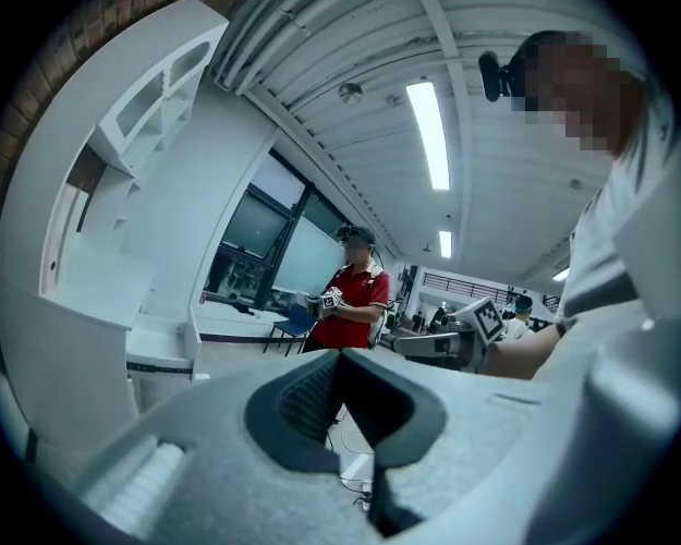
Query: does the camera sit more than 3 feet from pixel (215, 258)
Result: Yes.
Query: dist pixel (250, 289) to pixel (187, 244)? Use feet. Roughly is fine.
Result: 4 feet.
Query: How far is pixel (250, 289) from where the picture was taken? Use feet. Roughly is fine.
Result: 7 feet.
Query: Find the distance between pixel (305, 169) and the camera. Use feet. Roughly is fine.
Result: 7 feet.
Query: Pixel (489, 291) and pixel (275, 186): which one is nearer to the camera?
Result: Pixel (275, 186).
Query: Please report the distance between the lens and pixel (187, 244). Use feet. Roughly is fine.
Result: 4 feet.
Query: What is the depth value of pixel (331, 264)? Use feet. Roughly is fine.
Result: 11 feet.
